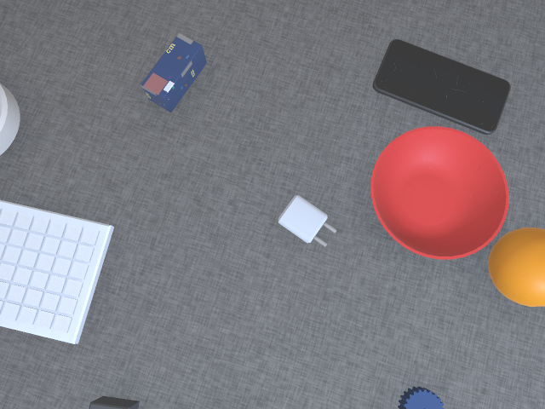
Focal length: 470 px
How far is the bowl at (439, 192) from me, looking through this camera? [centimetres] Reply in plain English.
The depth of the bowl at (439, 192) is 53.6 centimetres.
How far is pixel (200, 48) located from the box at (174, 72)? [centimetres] Reply in plain English.
The Euclidean distance from pixel (200, 48) to the box at (174, 72) measures 4.2 centimetres.
How far is the plug at (304, 220) from me, looking through this camera? [centimetres] Reply in plain English.
Judging by eye, the plug at (304, 220) is 51.8 centimetres from the camera.
Please report the distance between the lens and the phone at (442, 86). [centimetres] Reply in plain English.
The camera is separated from the phone at (442, 86) by 56.1 centimetres.
Estimate, in the real 3D scene, the distance from the bowl at (439, 192) to the phone at (442, 86). [centimetres] Reply in plain English.
Between the bowl at (439, 192) and the phone at (442, 86), the distance is 13.1 centimetres.
